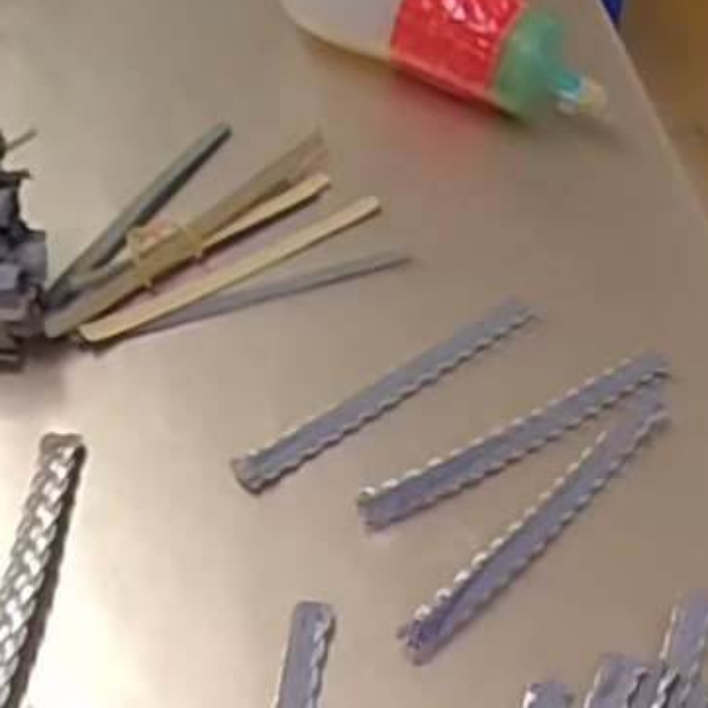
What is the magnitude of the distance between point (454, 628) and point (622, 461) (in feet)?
0.306

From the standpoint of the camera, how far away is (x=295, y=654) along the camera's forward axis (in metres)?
0.369

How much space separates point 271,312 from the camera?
0.462 m

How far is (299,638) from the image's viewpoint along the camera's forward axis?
1.219 feet

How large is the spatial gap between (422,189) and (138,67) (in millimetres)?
157

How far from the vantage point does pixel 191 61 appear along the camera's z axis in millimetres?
582

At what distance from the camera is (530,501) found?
0.414 meters

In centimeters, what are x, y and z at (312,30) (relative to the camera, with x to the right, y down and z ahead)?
(-1.9, -14.9, 57.2)

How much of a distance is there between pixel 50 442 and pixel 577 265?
240 mm

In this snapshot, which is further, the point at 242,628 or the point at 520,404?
the point at 520,404

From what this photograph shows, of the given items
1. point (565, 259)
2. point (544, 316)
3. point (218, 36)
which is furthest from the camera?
point (218, 36)

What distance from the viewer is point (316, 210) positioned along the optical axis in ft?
1.668

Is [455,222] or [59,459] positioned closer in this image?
[59,459]

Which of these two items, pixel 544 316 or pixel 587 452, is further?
pixel 544 316

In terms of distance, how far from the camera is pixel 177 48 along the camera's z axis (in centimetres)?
58.5

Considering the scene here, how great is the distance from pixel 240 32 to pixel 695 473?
301mm

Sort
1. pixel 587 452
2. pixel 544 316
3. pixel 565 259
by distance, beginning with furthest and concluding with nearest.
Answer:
1. pixel 565 259
2. pixel 544 316
3. pixel 587 452

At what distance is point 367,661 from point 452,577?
42 mm

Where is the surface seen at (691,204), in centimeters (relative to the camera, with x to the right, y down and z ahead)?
(15.3, -6.7, 54.6)

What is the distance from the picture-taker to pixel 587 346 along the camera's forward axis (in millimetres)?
483

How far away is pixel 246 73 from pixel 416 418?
0.217m

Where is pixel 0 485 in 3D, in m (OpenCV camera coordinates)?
(-0.120, 0.045, 0.412)

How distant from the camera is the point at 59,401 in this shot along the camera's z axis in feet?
1.438
